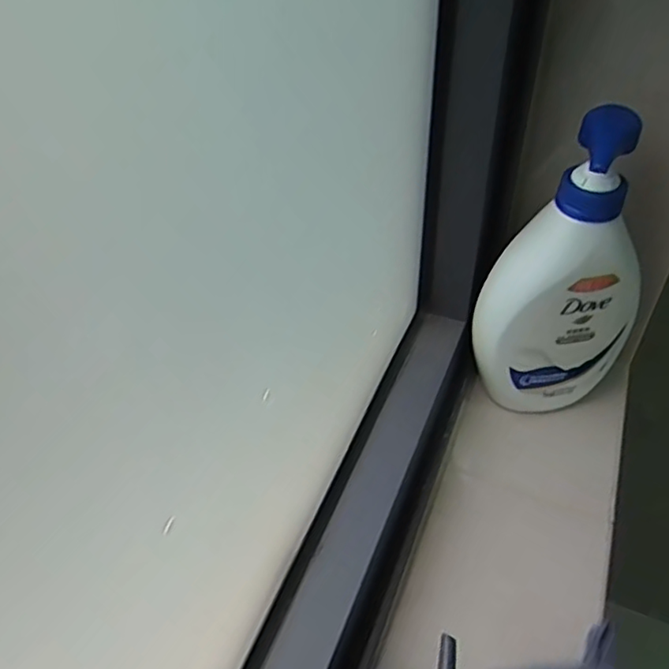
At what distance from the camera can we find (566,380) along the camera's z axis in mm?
412

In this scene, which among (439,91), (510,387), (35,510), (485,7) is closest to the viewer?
(485,7)

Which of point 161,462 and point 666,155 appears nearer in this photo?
point 666,155

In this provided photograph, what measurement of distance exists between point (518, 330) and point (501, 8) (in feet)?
0.602

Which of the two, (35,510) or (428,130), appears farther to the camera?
(35,510)

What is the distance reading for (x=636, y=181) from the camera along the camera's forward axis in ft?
1.217

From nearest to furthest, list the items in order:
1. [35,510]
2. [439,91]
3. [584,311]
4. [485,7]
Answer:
[485,7] < [439,91] < [584,311] < [35,510]

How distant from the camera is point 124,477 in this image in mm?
565

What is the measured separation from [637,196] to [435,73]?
16.5 cm

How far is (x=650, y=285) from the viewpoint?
45.0cm

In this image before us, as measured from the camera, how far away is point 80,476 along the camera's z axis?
1.850ft

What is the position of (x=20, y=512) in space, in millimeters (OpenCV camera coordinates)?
(-278, 157, 555)

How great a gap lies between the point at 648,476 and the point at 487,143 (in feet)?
1.220

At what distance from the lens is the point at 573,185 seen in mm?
331

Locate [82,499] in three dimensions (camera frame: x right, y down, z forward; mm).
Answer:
(-226, 148, 562)

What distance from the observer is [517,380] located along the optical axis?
1.338 ft

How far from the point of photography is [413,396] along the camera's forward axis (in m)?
0.399

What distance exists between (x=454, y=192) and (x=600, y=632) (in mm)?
253

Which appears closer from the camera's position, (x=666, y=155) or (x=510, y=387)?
(x=666, y=155)

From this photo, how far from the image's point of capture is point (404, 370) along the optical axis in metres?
0.408

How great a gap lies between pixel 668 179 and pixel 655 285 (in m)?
0.112

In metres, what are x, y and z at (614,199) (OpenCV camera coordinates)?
(0.151, -0.073, 0.329)
